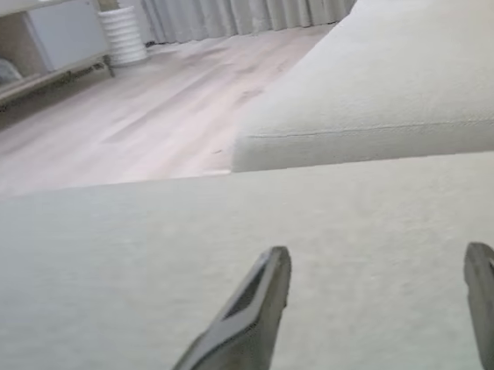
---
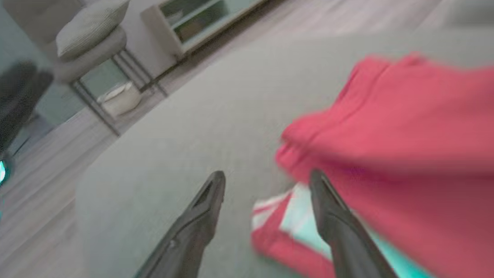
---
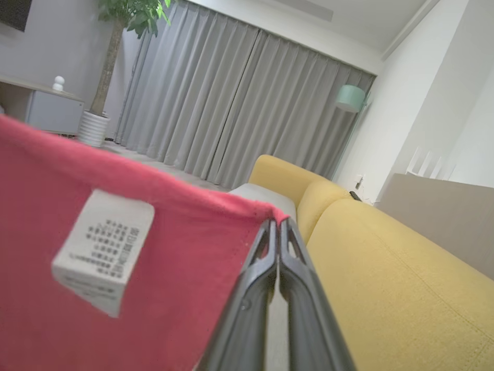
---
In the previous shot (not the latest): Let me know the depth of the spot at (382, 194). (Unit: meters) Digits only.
0.11
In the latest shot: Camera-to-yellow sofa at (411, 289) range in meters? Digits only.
0.37
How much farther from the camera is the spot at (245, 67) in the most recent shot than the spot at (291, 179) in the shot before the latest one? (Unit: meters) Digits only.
3.17
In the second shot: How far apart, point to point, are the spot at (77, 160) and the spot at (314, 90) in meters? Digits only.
1.91
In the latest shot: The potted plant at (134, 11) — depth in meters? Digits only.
2.77
